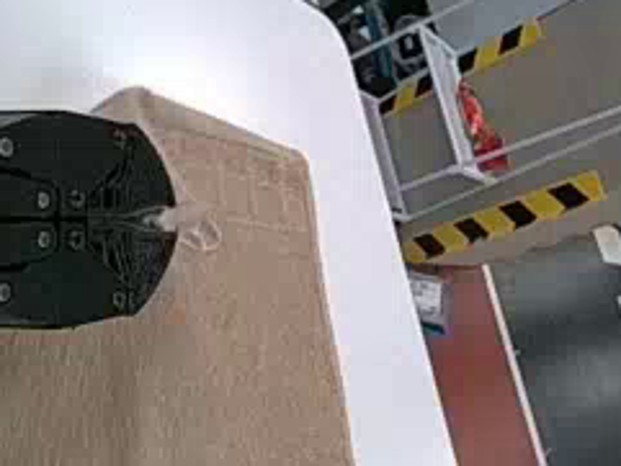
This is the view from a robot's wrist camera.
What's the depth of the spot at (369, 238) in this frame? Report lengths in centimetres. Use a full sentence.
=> The spot at (369, 238) lies at roughly 48.0 centimetres from the camera.
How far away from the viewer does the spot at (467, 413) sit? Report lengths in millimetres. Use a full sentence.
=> Measured from the camera, the spot at (467, 413) is 2309 millimetres away.
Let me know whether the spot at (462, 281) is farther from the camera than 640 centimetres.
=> no
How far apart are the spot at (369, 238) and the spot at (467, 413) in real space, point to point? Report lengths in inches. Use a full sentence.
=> From the spot at (369, 238) to the spot at (467, 413) it is 81.5 inches.
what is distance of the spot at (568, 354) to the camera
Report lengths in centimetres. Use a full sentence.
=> The distance from the camera to the spot at (568, 354) is 368.8 centimetres.
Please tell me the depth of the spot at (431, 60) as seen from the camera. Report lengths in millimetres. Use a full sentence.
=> The spot at (431, 60) appears at a camera distance of 1844 millimetres.
